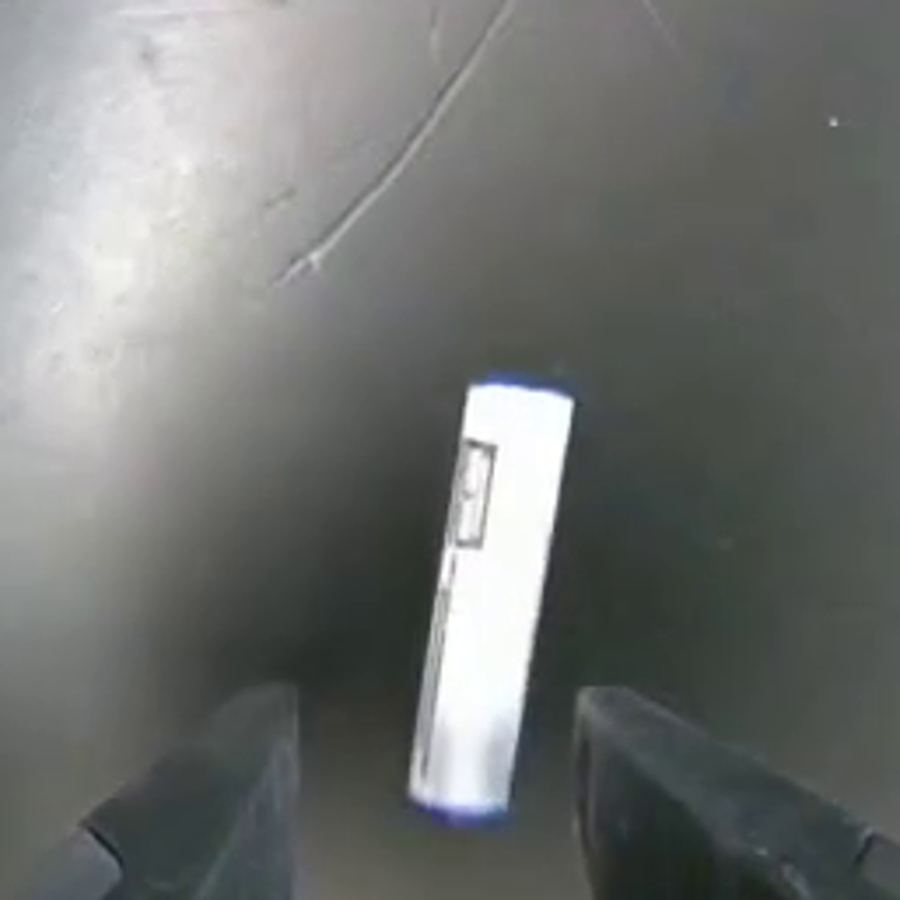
The white battery at (492,607): how long? Tell me briefly. Answer: 1.9 inches.
Ignore everything else; how wide is the white battery at (492,607)? Tell me briefly. Answer: About 0.4 inches.
